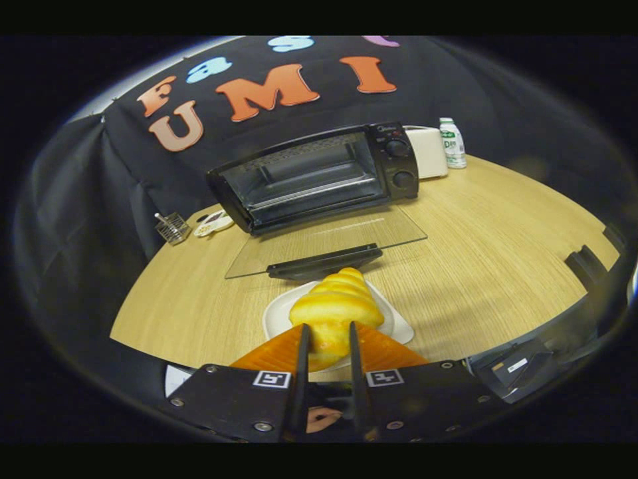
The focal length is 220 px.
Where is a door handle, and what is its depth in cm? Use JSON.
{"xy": [323, 261], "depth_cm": 26.1}
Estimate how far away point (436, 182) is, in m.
0.443
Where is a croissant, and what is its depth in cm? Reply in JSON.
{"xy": [336, 307], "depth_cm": 15.0}
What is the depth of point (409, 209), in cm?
37.5
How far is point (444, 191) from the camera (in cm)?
39.8
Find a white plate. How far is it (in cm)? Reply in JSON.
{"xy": [399, 326], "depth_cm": 19.7}
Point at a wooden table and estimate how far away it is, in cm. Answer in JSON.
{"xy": [496, 226], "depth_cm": 26.7}
